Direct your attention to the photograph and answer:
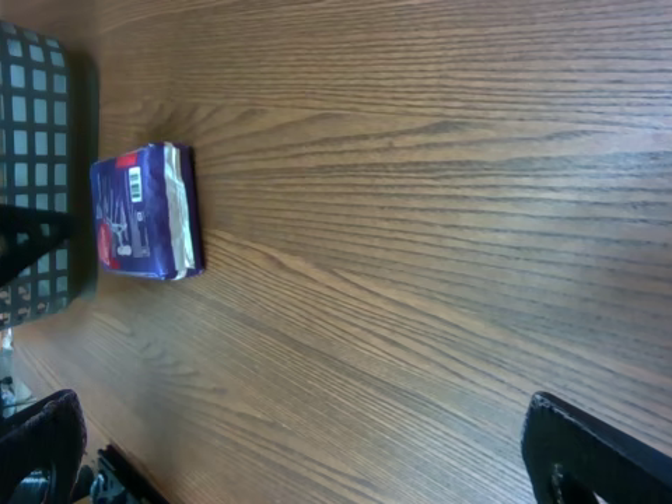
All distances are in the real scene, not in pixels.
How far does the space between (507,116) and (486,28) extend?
55 mm

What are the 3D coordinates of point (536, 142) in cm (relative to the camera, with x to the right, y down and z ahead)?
(11.5, -6.3, 26.9)

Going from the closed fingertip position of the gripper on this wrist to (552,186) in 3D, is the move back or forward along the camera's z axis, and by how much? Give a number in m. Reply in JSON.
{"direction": "forward", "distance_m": 0.172}

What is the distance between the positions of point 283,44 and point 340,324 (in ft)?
0.767

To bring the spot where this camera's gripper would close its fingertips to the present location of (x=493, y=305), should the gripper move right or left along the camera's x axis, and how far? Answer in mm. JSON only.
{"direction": "right", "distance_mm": 106}

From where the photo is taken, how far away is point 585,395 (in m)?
0.269

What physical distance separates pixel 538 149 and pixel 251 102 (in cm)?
24.2

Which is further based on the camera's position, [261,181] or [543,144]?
[261,181]

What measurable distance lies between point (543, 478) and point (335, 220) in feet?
0.920

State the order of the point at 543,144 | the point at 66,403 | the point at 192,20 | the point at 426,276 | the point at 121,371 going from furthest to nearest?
the point at 121,371, the point at 192,20, the point at 426,276, the point at 543,144, the point at 66,403

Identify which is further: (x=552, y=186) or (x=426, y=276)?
(x=426, y=276)

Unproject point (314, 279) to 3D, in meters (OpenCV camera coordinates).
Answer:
(-0.019, 0.023, 0.378)

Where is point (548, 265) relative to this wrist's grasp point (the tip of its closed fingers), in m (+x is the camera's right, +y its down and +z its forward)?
(0.130, -0.027, 0.179)

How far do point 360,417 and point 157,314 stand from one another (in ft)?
0.947

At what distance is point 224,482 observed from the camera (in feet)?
1.589

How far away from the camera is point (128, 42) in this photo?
0.505 m

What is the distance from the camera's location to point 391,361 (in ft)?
1.127

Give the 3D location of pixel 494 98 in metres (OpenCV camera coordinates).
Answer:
(0.095, -0.092, 0.280)

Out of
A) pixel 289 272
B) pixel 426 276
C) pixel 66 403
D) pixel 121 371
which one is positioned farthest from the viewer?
pixel 121 371

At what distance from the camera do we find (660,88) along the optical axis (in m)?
0.234

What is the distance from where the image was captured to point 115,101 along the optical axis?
0.533m

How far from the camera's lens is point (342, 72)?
0.340 metres

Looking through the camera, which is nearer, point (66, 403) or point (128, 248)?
point (66, 403)

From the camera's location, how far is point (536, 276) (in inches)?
10.92

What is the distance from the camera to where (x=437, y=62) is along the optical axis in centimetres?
29.7

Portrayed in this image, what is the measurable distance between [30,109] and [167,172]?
20.6 cm

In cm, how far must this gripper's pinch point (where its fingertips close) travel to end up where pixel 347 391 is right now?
28.8
